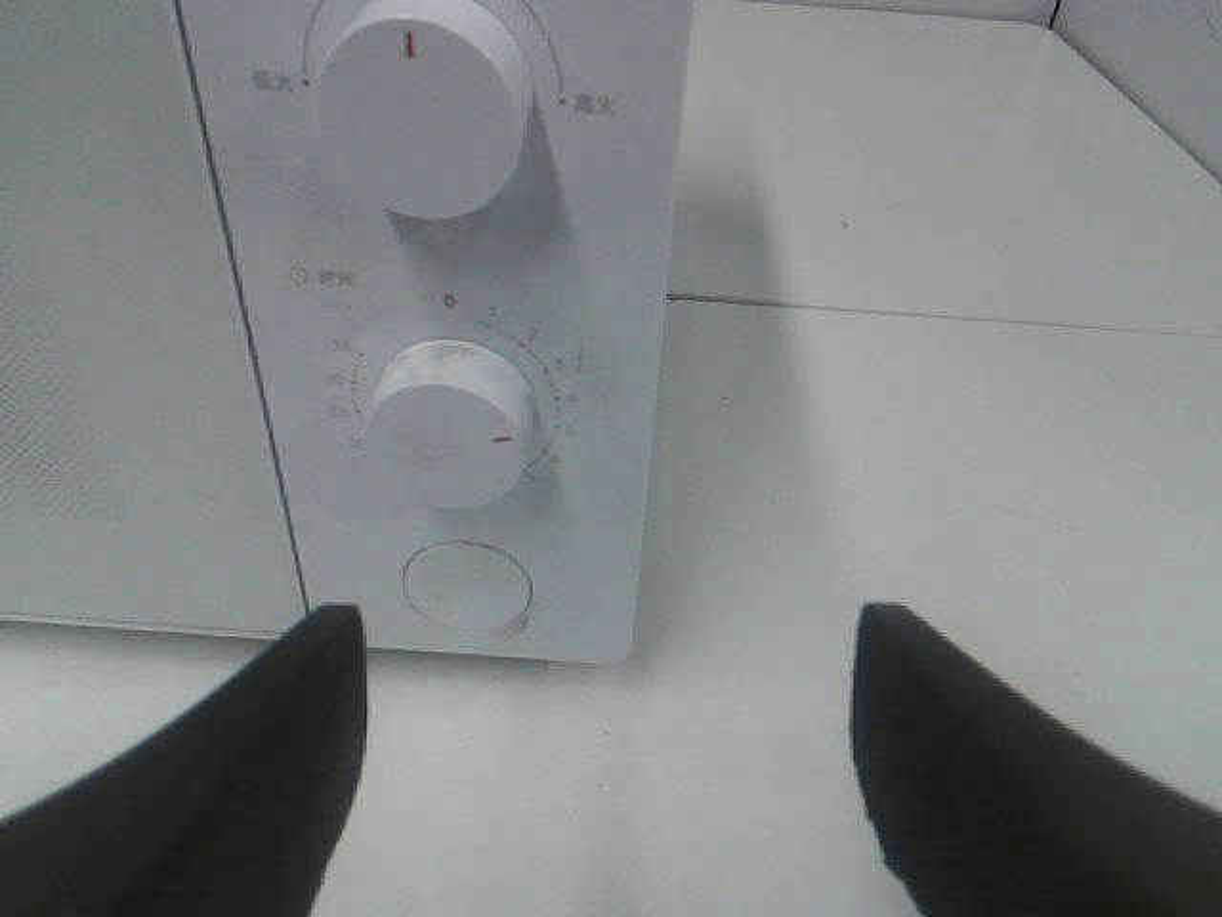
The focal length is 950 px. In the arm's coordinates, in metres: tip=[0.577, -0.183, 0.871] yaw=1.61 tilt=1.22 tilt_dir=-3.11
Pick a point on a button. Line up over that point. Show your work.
Button: at (468, 587)
Spot straight below the gripper: below the picture
Gap right in the picture ≈ -0.032 m
Gap up in the picture ≈ 0.096 m
Picture right, in the arm's axes = (cos(yaw), sin(yaw)) = (cos(1.61), sin(1.61)) = (-0.039, 0.999)
Picture up, in the arm's axes = (-sin(yaw), cos(yaw)) = (-0.999, -0.039)
Move = gap right * picture right + gap up * picture up = -0.032 * (-0.039, 0.999) + 0.096 * (-0.999, -0.039) = (-0.095, -0.036) m
Goal = tip + move = (0.577, -0.183) + (-0.095, -0.036) = (0.482, -0.219) m
Distance to move = sqrt((-0.095)^2 + (-0.036)^2) = 0.102 m
Lined up before moving (within 0.02 m)? 0.102 >= 0.02, so no
